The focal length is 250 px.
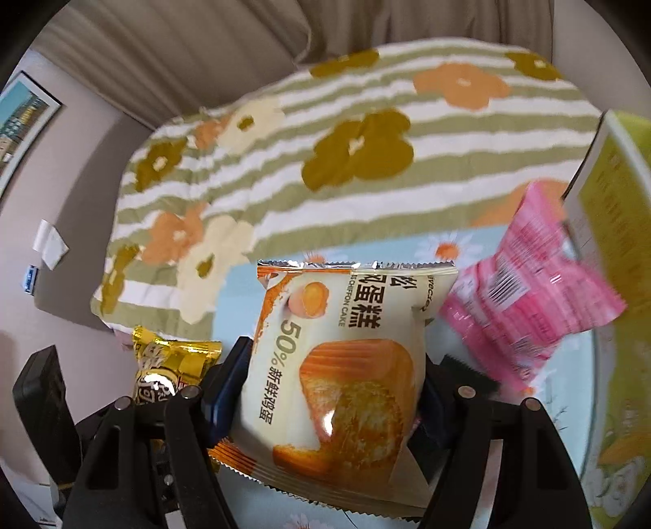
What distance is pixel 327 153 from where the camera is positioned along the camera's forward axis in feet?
1.813

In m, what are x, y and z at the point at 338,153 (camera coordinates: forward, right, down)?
(0.540, 0.025, -0.296)

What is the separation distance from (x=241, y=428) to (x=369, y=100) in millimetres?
767

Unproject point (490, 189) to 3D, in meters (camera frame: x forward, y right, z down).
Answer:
(0.375, 0.306, -0.166)

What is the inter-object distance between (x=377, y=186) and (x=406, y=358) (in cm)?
45.0

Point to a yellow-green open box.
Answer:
(614,252)

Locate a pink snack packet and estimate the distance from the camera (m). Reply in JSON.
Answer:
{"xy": [525, 301], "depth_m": 0.112}

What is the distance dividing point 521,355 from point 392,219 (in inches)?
13.68

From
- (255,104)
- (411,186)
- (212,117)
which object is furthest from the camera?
(212,117)

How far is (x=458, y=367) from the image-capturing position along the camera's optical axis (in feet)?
0.539

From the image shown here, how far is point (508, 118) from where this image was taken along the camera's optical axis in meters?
0.399

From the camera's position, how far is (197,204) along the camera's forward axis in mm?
708

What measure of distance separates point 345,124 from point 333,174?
187 mm

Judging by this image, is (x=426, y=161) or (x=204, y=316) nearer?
(x=426, y=161)

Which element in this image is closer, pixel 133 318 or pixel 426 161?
pixel 426 161

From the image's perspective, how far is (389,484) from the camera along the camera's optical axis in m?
0.062

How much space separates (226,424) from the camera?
0.075 meters

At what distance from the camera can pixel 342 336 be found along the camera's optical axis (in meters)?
0.087

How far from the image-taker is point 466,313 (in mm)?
168
